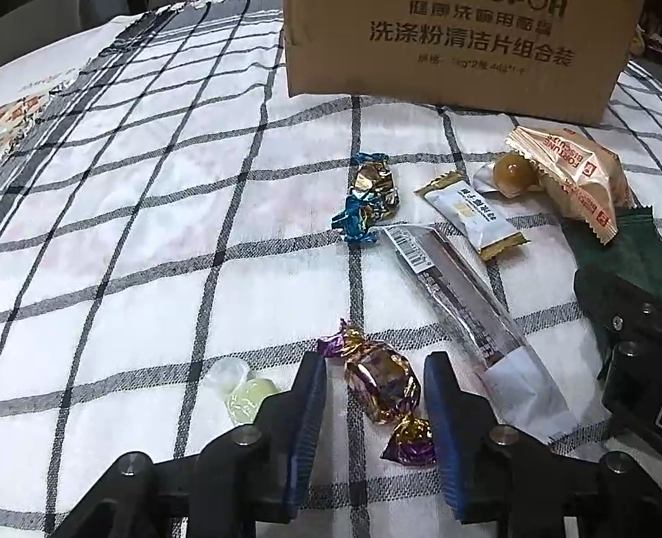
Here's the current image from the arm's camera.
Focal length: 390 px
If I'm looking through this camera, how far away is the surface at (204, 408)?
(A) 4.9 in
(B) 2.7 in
A

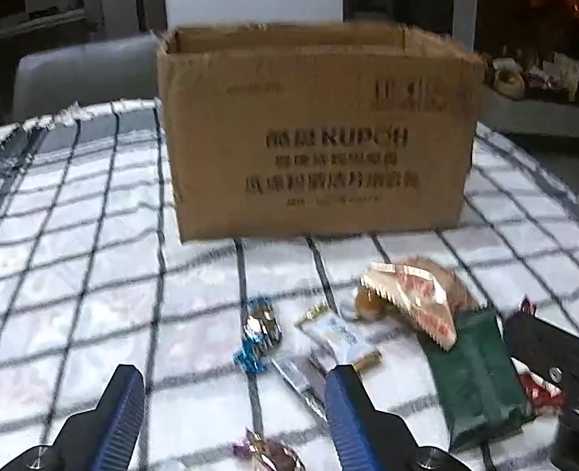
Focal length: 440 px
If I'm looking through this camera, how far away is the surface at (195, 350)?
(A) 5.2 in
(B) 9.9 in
B

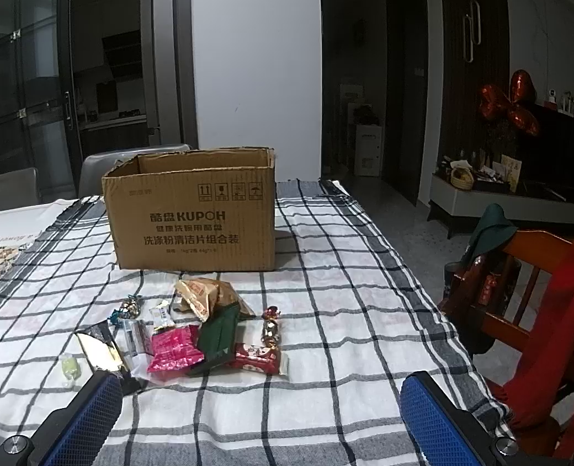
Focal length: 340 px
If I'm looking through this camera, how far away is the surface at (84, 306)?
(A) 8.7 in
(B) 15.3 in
B

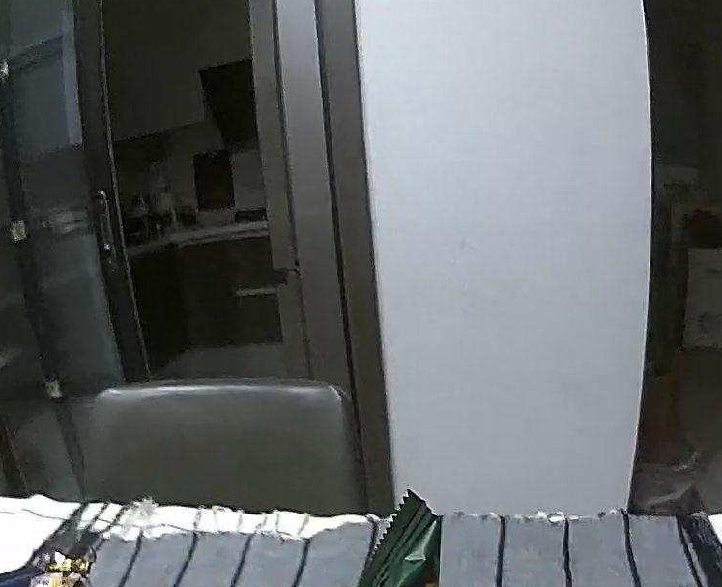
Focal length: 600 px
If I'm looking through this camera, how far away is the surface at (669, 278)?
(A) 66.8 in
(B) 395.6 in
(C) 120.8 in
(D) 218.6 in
C

